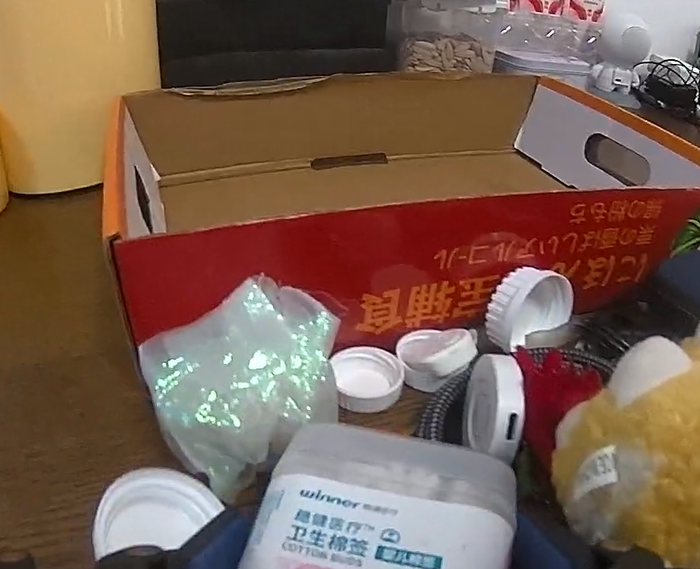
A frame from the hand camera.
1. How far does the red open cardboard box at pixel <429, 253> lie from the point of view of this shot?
Approx. 23.3 cm.
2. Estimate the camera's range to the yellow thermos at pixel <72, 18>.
Approx. 35.5 cm.
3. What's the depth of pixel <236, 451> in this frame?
Approx. 16.4 cm.
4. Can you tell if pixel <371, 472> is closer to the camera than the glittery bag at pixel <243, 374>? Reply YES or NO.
YES.
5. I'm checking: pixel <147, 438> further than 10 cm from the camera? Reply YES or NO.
YES.
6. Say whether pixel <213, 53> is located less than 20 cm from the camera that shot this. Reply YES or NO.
NO.
